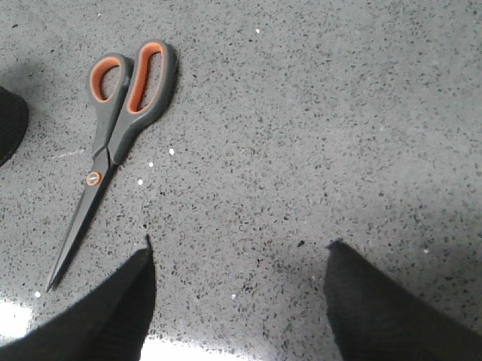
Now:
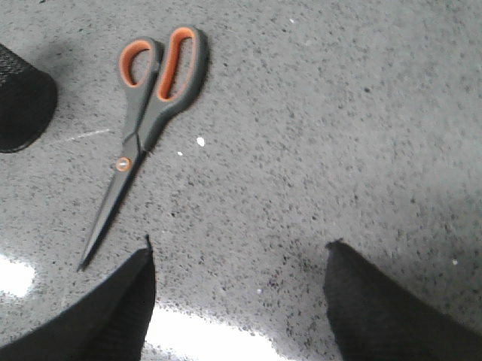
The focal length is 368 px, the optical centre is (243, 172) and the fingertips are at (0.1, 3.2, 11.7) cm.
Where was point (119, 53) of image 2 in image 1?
[89, 70]
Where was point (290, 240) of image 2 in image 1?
[262, 242]
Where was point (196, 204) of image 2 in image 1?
[168, 213]
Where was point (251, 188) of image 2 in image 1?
[223, 193]
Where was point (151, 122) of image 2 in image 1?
[121, 135]
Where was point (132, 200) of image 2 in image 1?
[104, 214]
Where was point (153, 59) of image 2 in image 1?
[123, 75]
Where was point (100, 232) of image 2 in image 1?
[71, 249]
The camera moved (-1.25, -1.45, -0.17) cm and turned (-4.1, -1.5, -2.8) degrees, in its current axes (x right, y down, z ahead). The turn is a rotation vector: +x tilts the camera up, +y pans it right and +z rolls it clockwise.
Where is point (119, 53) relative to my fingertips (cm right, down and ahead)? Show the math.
Match in image 1: (89, 70)
Lens distortion: small
With the camera's turn undone = (89, 70) rotated by (4.1, 1.5, 2.8) degrees = (103, 35)
Shift in y = 35 - 53 = -18 px
Pixels from centre = 35 - 172 = -137 px
Depth = (focal length · move down - pixels from centre · move ahead) / shift = (368 · (-1.45) - (-137) · (-0.17)) / (-18) = (-533.6 - 23.29) / (-18) = -556.89 / (-18) = 30.9 cm
Right of the camera = (x - centre x) · depth / focal length = (119 - 243) · 30.9 / 368 = -10.4 cm
Down from the camera = (y - centre y) · depth / focal length = (53 - 172) · 30.9 / 368 = -10.0 cm
From the fingertips = (right, down, depth) - fingertips = (-10.4, -10.0, 30.9) - (0.1, 3.2, 11.7) = (-10.5, -13.2, 19.2) cm
Between the fingers? no
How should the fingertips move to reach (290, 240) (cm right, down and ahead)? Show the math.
Match in image 1: (262, 242)
Lens distortion: small
With the camera's turn undone = (262, 242) rotated by (4.1, 1.5, 2.8) degrees = (269, 216)
Shift in y = 216 - 240 = -24 px
Pixels from centre = 216 - 172 = 44 px
Depth = (focal length · move down - pixels from centre · move ahead) / shift = (368 · (-1.45) - 44 · (-0.17)) / (-24) = (-533.6 - (-7.48)) / (-24) = -526.12 / (-24) = 21.9 cm
Right of the camera = (x - centre x) · depth / focal length = (290 - 243) · 21.9 / 368 = 2.8 cm
Down from the camera = (y - centre y) · depth / focal length = (240 - 172) · 21.9 / 368 = 4.0 cm
From the fingertips = (right, down, depth) - fingertips = (2.8, 4.0, 21.9) - (0.1, 3.2, 11.7) = (2.7, 0.8, 10.2) cm
Between the fingers? no
